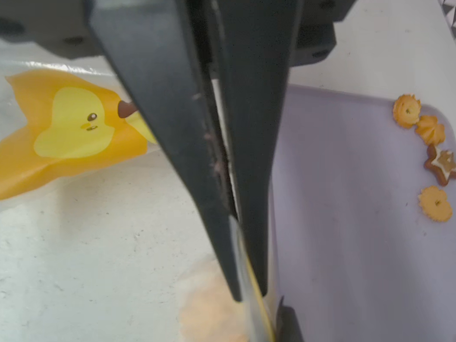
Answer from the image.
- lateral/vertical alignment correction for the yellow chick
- Move 13.5 cm left and 0.9 cm up.
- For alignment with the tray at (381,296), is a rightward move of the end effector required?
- Yes
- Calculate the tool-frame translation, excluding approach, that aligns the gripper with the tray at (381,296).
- Move the gripper 13.6 cm right and 16.6 cm down.
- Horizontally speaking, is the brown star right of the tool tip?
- Yes
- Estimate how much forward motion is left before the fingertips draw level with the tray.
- Around 14.9 cm forward.
